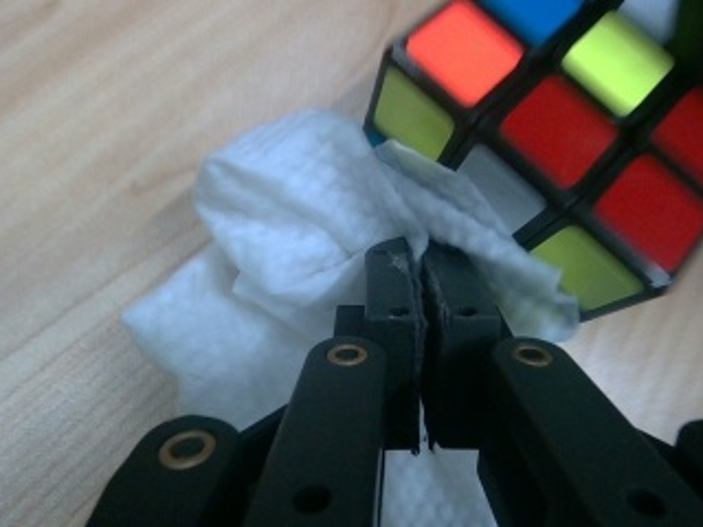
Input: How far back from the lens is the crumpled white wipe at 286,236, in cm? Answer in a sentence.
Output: Seen from the camera, the crumpled white wipe at 286,236 lies at a depth of 9.5 centimeters.
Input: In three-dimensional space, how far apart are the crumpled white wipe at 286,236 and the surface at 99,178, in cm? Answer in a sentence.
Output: In the real scene, the crumpled white wipe at 286,236 and the surface at 99,178 are separated by 5.7 centimeters, point to point.
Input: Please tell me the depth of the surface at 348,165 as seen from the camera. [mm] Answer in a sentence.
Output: Seen from the camera, the surface at 348,165 lies at a depth of 92 millimeters.
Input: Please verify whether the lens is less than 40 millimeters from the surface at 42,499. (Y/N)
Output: N
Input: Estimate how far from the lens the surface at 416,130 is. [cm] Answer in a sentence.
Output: The z-distance from the camera to the surface at 416,130 is 8.6 centimeters.
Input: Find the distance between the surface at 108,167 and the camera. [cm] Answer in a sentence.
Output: The camera sees the surface at 108,167 at a depth of 12.0 centimeters.
